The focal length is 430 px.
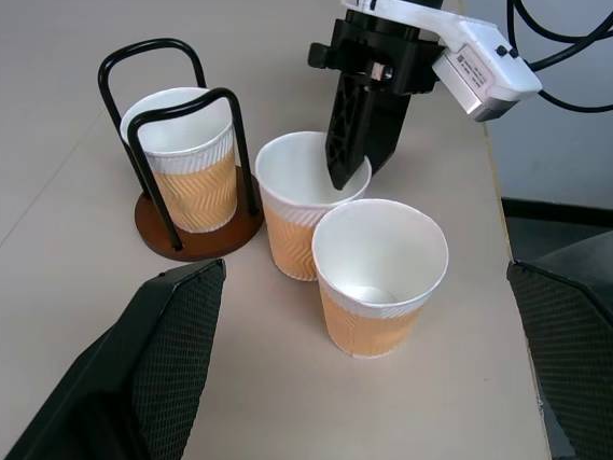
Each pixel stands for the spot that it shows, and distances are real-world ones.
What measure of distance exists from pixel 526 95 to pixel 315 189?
0.15m

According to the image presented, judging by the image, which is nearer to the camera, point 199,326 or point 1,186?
point 199,326

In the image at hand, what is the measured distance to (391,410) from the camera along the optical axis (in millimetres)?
245

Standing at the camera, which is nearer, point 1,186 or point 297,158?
point 297,158

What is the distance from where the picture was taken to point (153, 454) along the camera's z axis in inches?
2.60

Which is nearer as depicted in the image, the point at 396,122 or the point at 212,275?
the point at 212,275

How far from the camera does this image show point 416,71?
225 mm

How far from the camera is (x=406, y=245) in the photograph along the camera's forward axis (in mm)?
248

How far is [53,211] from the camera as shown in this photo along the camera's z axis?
350 mm

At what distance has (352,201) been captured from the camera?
23.4cm

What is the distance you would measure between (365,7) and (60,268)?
27.1cm

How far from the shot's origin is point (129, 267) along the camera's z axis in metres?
0.31

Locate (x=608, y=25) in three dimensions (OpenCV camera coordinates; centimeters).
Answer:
(17.2, -11.7, 23.8)

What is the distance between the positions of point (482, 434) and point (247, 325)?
15.6cm

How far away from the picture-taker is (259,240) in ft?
1.07

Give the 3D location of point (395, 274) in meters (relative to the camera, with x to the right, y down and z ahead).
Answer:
(0.057, 0.028, 0.269)

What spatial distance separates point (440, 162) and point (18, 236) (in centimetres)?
35.1
